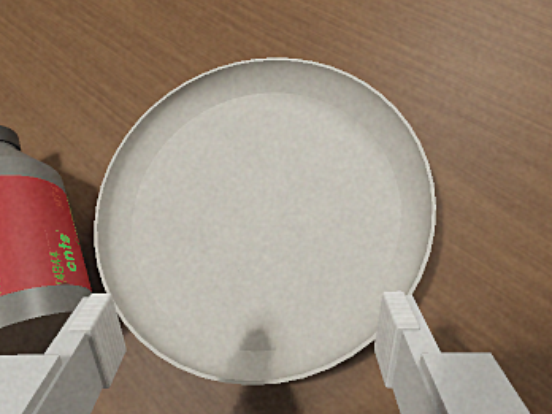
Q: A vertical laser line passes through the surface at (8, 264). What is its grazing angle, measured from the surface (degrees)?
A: 56
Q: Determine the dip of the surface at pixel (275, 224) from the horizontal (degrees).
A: 0
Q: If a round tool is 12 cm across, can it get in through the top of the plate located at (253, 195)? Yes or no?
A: Yes
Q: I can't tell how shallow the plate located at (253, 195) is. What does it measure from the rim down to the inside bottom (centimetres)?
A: 2
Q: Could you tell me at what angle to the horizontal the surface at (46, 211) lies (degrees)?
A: 72
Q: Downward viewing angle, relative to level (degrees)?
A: 68
